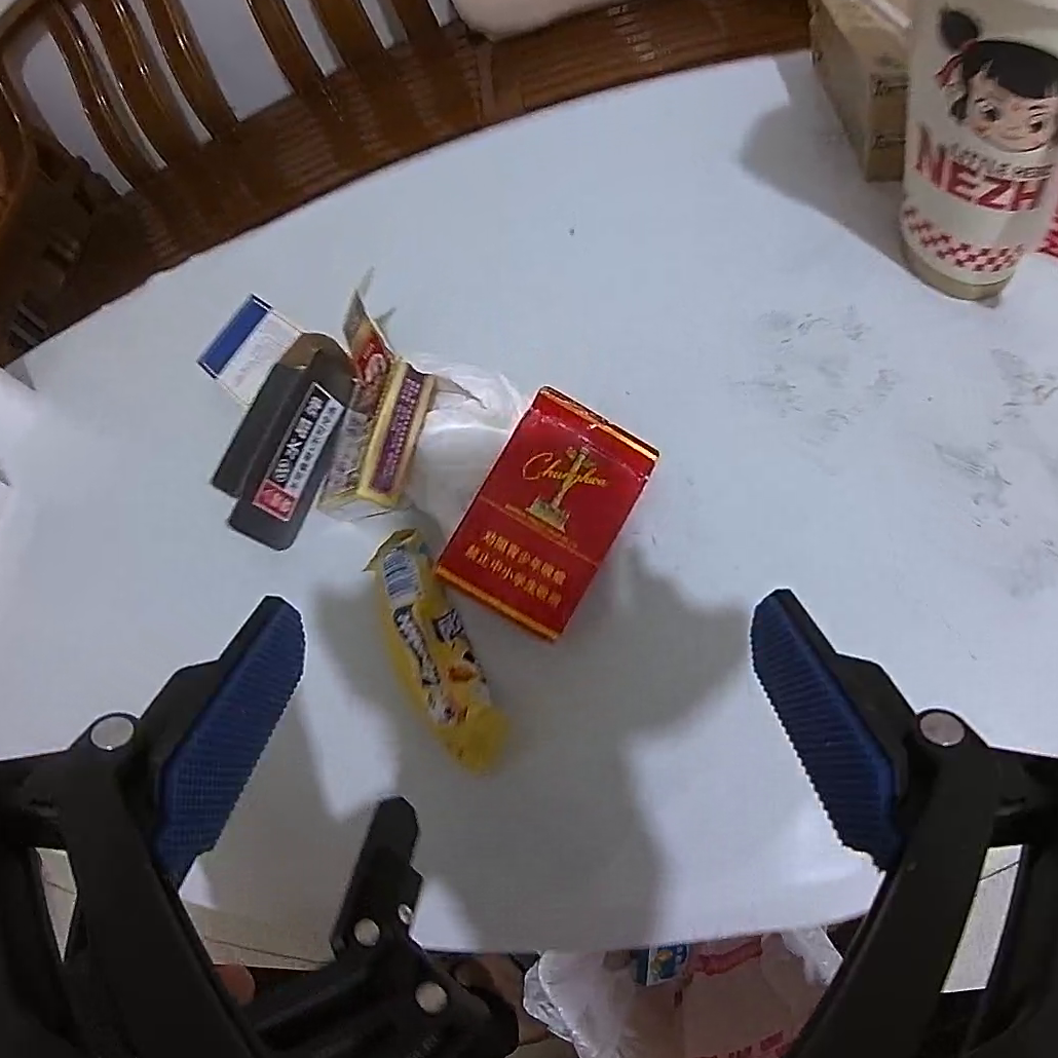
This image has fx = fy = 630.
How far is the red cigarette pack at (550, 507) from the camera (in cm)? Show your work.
True size ≈ 8.5 cm
Opposite edges: (493, 608), (602, 418)
Size in pixels = √((602 - 493)² + (608 - 418)²) = 219 px
Distance = focal length × true size / size in pixels = 630 × 8.5 / 219 = 24.5 cm
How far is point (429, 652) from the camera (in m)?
0.239
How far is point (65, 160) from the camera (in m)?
1.068
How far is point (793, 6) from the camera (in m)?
0.752
